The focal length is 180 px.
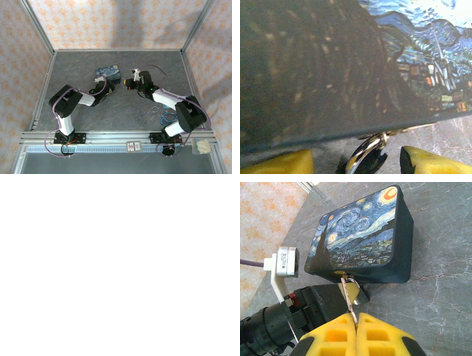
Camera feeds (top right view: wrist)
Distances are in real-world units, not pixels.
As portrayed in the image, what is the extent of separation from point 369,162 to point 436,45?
75 millimetres

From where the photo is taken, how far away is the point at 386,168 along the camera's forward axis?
5.18 inches

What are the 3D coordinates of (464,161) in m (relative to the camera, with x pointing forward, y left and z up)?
(0.201, -0.126, -0.087)

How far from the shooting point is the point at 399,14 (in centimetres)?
6.5

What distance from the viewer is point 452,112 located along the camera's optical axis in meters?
0.068

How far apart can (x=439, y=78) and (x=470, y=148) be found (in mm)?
203

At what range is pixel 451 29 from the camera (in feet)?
0.294

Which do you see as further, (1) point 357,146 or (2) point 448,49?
(1) point 357,146

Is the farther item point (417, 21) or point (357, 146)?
point (357, 146)

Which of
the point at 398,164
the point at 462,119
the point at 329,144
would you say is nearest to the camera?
the point at 329,144

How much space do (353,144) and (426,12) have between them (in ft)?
0.298

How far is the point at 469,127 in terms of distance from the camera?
0.768 feet

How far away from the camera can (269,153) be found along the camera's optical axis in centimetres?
9.0

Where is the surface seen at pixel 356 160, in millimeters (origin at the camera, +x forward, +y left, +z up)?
(96, 0, -40)

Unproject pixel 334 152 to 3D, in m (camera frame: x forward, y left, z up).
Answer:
(0.111, 0.014, -0.042)

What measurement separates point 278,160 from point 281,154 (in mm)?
19

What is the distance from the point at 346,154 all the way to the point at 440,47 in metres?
0.085

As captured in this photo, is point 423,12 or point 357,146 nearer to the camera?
point 423,12

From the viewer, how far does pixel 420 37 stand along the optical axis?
0.227 feet

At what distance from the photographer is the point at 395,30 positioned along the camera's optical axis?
6.2 cm

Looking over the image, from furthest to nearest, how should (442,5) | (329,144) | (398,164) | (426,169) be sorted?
1. (398,164)
2. (329,144)
3. (442,5)
4. (426,169)

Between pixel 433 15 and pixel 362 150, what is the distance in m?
0.075

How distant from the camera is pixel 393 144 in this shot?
0.471 ft
